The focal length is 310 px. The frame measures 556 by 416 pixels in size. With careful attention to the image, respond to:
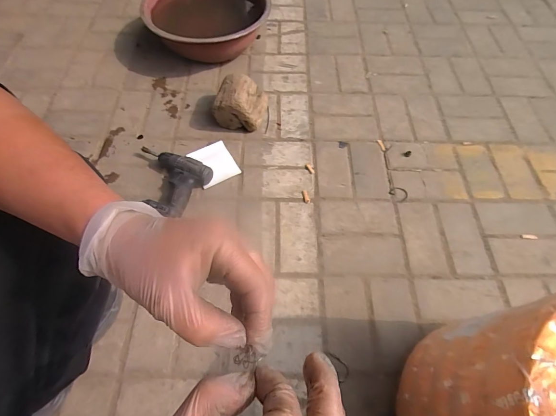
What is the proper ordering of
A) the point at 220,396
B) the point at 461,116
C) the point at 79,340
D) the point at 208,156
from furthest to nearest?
1. the point at 461,116
2. the point at 208,156
3. the point at 79,340
4. the point at 220,396

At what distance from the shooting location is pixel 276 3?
124.5 cm

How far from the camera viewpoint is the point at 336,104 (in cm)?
95.4

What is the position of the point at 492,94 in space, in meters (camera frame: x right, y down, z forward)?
(0.676, -0.360, 0.975)

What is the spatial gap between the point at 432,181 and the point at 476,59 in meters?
0.566

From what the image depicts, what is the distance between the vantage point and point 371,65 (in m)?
1.050

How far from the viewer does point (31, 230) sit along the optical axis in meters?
0.332

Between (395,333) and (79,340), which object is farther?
(395,333)

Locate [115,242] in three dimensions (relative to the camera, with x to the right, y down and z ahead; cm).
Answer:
(-10.8, 2.3, 20.6)

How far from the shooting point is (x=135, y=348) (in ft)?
2.011

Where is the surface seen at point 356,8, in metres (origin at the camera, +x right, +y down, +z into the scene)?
(0.312, -0.797, 1.233)

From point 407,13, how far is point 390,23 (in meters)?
0.086

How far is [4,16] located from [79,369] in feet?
4.580

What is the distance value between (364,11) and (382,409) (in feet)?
4.374

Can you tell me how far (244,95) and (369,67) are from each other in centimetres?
48.8

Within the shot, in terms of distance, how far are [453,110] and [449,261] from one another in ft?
1.666

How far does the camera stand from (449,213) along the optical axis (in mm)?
769

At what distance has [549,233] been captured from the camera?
0.743 m

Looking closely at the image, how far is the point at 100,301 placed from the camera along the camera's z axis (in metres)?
0.489

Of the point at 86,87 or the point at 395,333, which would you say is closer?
the point at 395,333

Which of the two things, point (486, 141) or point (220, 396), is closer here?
point (220, 396)

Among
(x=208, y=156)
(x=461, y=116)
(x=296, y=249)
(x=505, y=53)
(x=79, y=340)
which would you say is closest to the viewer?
(x=79, y=340)

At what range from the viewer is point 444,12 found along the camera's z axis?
121.2 centimetres
